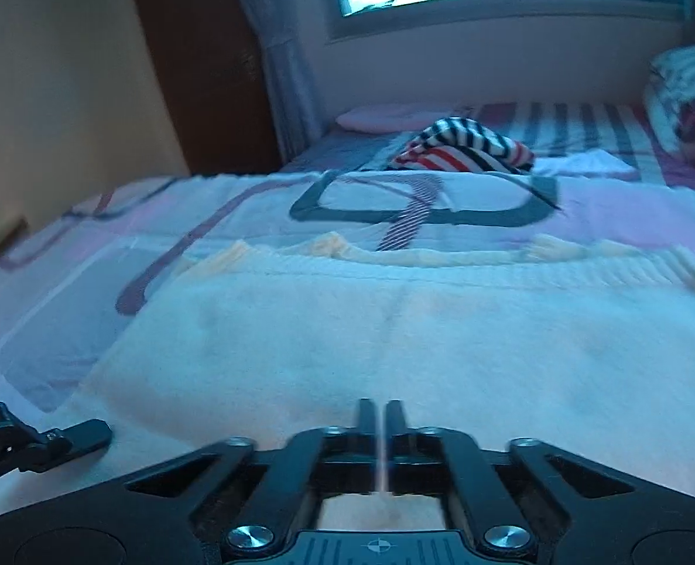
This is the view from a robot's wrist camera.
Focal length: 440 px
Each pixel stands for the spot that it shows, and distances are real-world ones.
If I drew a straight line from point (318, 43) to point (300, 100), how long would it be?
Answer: 0.3 meters
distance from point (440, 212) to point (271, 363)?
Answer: 0.2 meters
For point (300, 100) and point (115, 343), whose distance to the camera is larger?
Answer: point (300, 100)
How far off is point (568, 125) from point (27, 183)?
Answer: 2.5 meters
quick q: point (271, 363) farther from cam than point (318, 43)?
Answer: no
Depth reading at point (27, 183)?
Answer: 1.8 meters
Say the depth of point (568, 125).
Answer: 1.2 meters
